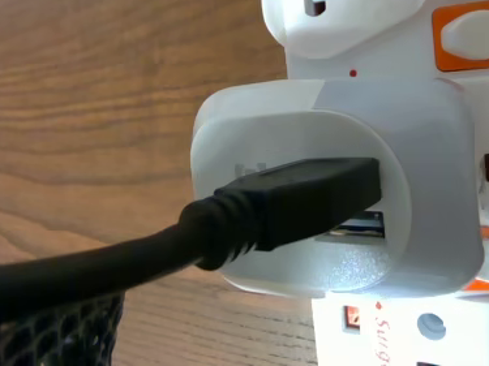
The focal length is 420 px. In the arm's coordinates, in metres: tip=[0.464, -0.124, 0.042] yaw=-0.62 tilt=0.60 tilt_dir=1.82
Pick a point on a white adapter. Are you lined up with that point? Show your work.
White adapter: at (402, 253)
Where the gripper would land if lowered vertically: (303, 284)
Offset right in the image ≈ 0.025 m
Offset up in the image ≈ 0.014 m
Image right, in the arm's axes = (cos(yaw), sin(yaw)) = (cos(-0.62), sin(-0.62)) = (0.814, -0.581)
Image up, in the arm's axes = (-sin(yaw), cos(yaw)) = (0.581, 0.814)
Move = offset right * image right + offset up * image up = 0.025 * (0.814, -0.581) + 0.014 * (0.581, 0.814) = (0.028, -0.003) m
Target = tip + move = (0.464, -0.124) + (0.028, -0.003) = (0.492, -0.127) m
Length of the move = sqrt(0.028^2 + (-0.003)^2) = 0.028 m
Lined up (within 0.02 m)? 0.028 >= 0.02, so no
